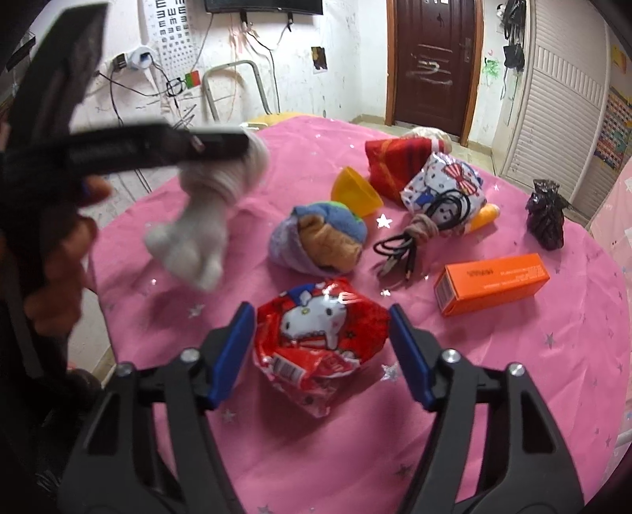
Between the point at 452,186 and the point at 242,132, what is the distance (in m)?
0.147

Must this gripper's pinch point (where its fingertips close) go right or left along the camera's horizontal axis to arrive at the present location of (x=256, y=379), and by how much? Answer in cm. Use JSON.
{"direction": "left", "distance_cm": 3.5}

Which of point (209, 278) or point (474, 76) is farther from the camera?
point (474, 76)

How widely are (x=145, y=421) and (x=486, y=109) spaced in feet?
8.677

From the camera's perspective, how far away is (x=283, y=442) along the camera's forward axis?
0.295ft

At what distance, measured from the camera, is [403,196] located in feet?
0.585

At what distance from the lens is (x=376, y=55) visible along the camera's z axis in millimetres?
1797

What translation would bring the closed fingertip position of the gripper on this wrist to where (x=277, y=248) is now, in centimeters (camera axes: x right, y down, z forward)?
(-2.8, -3.7, 2.1)

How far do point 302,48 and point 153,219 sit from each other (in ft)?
5.335

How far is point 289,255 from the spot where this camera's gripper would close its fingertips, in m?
0.041

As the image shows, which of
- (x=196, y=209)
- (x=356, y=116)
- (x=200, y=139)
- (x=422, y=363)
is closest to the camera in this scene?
(x=422, y=363)

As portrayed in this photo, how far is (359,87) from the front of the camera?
2133 millimetres

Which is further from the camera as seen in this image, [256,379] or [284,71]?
[284,71]

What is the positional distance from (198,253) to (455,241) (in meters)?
0.181

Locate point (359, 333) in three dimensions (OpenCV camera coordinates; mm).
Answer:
(17, 37, 102)

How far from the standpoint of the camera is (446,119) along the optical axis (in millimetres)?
1970

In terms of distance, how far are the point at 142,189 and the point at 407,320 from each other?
1.040m

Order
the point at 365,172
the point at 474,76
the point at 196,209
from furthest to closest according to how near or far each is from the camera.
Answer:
1. the point at 474,76
2. the point at 365,172
3. the point at 196,209

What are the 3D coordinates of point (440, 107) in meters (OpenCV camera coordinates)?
(1.202, -1.419, 1.914)

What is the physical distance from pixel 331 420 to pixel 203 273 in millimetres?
102

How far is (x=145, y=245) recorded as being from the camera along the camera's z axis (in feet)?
0.391

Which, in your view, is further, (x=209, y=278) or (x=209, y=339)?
(x=209, y=278)

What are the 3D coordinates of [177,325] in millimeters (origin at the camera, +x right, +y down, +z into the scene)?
(-93, 49, 133)

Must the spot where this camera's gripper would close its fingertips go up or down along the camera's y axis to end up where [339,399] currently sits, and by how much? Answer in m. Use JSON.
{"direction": "down", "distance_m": 0.038}

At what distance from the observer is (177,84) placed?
68.5 cm

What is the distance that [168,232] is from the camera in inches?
4.75

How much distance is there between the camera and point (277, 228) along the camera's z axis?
15.2cm
